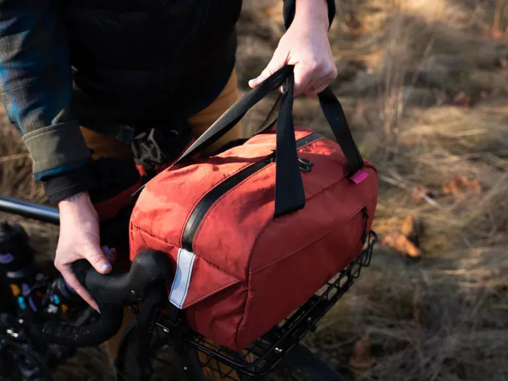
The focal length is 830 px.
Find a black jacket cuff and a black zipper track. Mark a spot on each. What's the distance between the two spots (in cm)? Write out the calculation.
Black jacket cuff: pixel (68, 184), depth ≈ 117.6 cm
Black zipper track: pixel (225, 188), depth ≈ 110.3 cm
Gap in the image plane ≈ 22.6 cm
Depth gap = 117.6 - 110.3 = 7.3 cm
Total distance = sqrt(gap in the image plane^2 + depth gap^2) = sqrt(22.6^2 + 7.3^2) = 23.7 cm
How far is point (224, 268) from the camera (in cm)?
105.7
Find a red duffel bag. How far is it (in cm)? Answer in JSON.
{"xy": [258, 219], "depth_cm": 107.1}
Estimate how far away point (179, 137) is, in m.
1.332
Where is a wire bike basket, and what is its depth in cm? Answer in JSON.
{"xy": [278, 334], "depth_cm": 124.6}
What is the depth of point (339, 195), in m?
1.183
